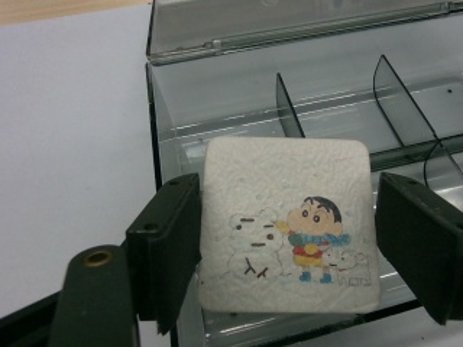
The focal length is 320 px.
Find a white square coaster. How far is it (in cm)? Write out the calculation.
Position in the image: (287, 243)
Edges: (289, 139), (289, 311)
Apparent size = 311 − 139 = 172 px
Physical size ≈ 4.9 cm
Distance from the camera = focal length × physical size / apparent size = 320 × 4.9 / 172 = 9.1 cm
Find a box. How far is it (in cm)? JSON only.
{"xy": [428, 78], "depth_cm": 19.2}
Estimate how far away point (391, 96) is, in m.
0.168
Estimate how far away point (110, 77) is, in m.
0.200
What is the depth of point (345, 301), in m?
0.084
